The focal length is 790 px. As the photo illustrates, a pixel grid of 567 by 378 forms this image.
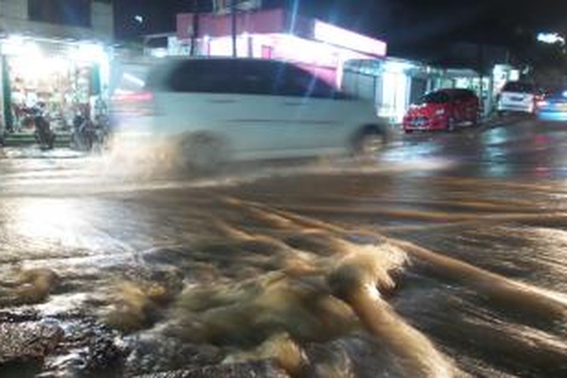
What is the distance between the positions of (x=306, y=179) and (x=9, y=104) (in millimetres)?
13113

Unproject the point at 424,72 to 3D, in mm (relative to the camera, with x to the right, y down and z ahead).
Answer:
(6288, -5231, 35219)

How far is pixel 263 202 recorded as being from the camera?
998 cm

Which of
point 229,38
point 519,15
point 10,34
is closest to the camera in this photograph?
point 10,34

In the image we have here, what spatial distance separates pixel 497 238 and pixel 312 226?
1.91m

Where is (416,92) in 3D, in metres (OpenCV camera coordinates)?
(6.07, -4.42, 36.03)

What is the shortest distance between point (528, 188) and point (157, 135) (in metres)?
5.79

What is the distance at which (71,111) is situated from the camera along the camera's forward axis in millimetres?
23719

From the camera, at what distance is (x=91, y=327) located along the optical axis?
501 cm

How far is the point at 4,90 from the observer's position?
22.3m

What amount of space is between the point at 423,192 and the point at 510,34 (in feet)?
129

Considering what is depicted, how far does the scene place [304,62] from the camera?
24.9m

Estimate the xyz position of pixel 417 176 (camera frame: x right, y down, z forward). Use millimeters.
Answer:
(2248, -217, 13164)

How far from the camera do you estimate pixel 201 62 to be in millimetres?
13055

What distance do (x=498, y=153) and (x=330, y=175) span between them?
21.0ft

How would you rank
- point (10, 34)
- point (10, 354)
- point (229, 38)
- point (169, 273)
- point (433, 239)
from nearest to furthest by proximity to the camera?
point (10, 354), point (169, 273), point (433, 239), point (10, 34), point (229, 38)

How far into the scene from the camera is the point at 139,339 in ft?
15.7

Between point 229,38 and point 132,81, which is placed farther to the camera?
point 229,38

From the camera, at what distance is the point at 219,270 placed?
20.9 ft

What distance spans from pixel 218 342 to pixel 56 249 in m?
2.85

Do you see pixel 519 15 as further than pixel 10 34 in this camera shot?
Yes

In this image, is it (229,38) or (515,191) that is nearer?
(515,191)

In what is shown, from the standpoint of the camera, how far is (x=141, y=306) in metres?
5.39
